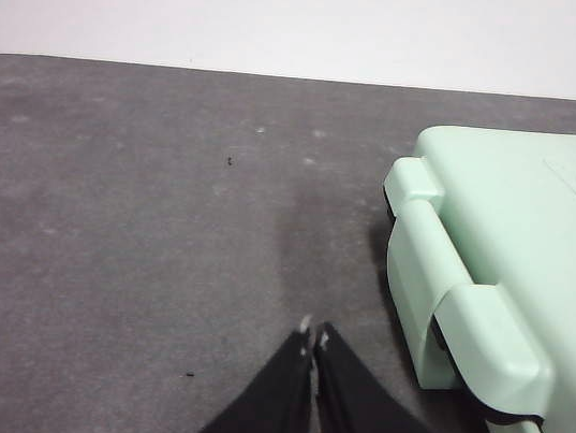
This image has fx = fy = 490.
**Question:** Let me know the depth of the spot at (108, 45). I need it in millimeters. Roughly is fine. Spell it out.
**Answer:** six hundred fifty-eight millimetres

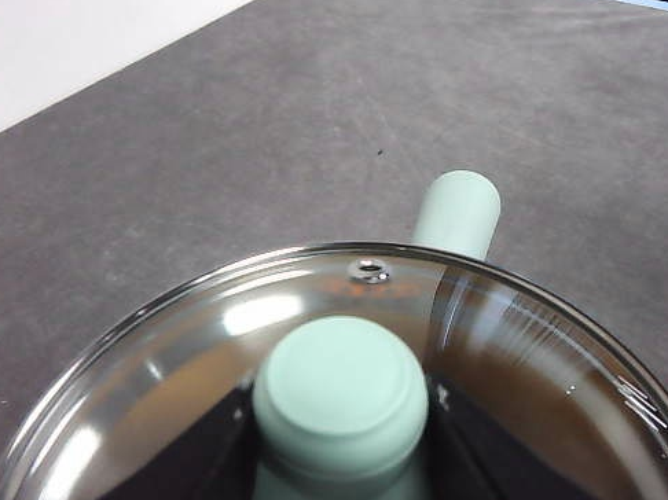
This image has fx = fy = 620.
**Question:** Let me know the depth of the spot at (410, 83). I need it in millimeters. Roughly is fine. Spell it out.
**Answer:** five hundred sixty-five millimetres

